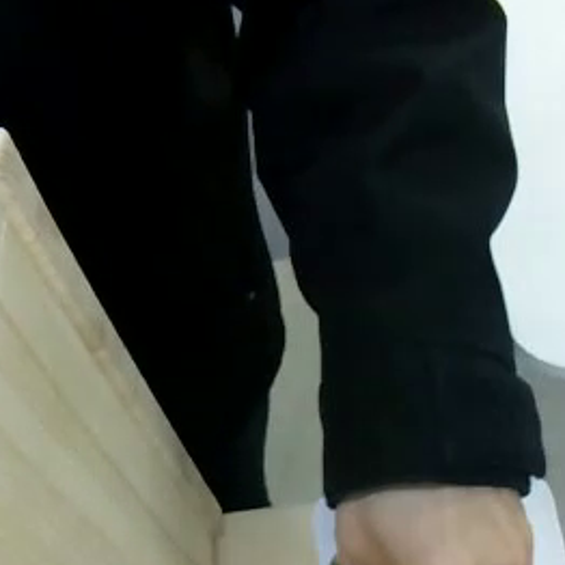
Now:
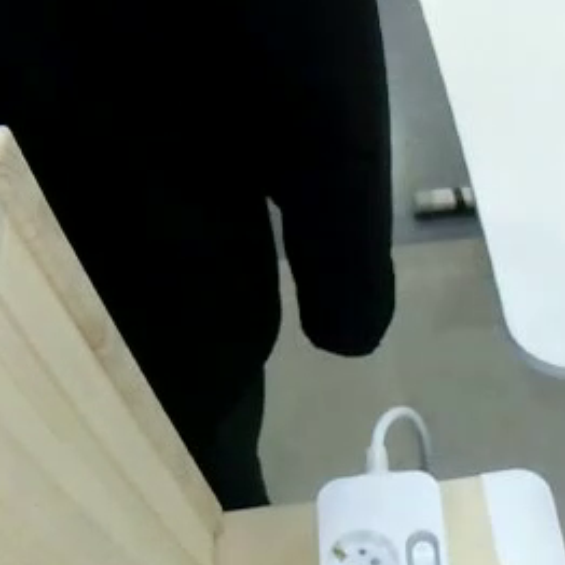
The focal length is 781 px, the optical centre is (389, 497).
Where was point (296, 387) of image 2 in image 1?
[294, 388]
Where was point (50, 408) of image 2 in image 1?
[49, 412]
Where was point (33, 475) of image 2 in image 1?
[32, 480]
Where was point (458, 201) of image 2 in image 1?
hidden
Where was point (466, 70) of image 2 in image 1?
hidden
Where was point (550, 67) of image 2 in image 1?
[550, 67]
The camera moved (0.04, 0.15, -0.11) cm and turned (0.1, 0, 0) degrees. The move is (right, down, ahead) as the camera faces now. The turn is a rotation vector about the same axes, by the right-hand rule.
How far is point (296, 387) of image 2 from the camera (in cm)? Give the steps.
Match in image 1: (294, 388)
Lens distortion: small
Without the rotation = (294, 388) rotated by (-0.1, 0, 0) degrees = (294, 389)
Disparity in x = 294 − 296 = -2 px, too small to triangulate
Depth ≈ 165.2 cm
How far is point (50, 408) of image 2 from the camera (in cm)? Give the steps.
Match in image 1: (49, 412)
Lens distortion: too large to triangulate
Depth ≈ 23.5 cm
